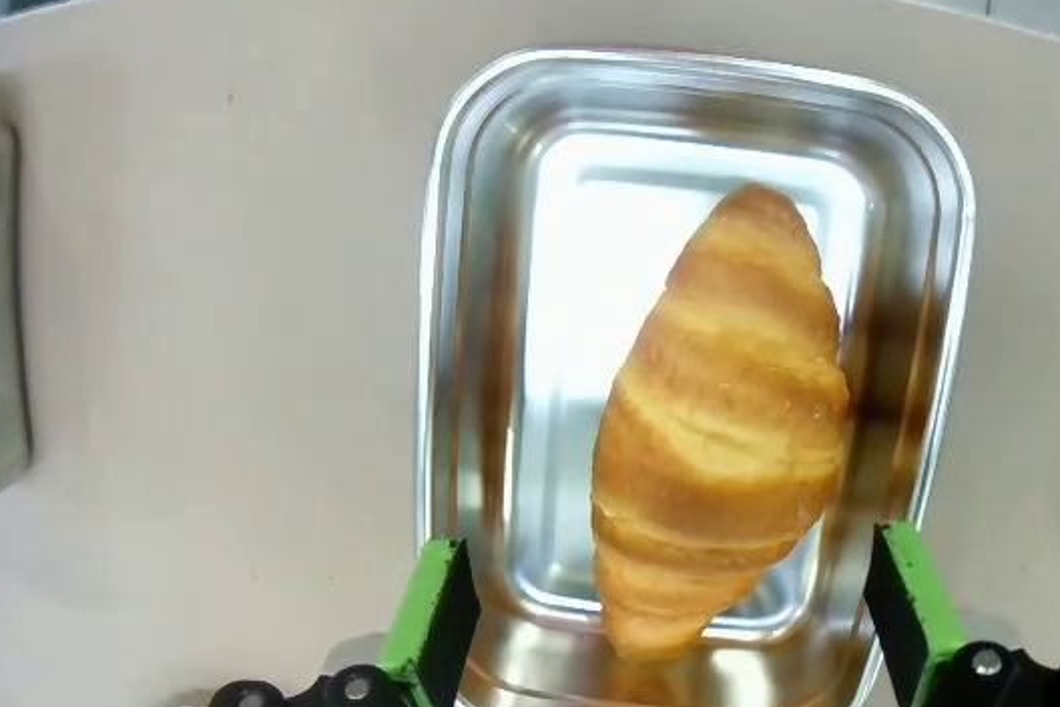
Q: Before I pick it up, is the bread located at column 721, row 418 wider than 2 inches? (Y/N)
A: Y
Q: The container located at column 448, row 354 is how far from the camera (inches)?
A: 6.8 inches
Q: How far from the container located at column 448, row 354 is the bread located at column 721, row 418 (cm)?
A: 6.8 centimetres
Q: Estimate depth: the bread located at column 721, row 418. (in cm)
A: 17.5 centimetres
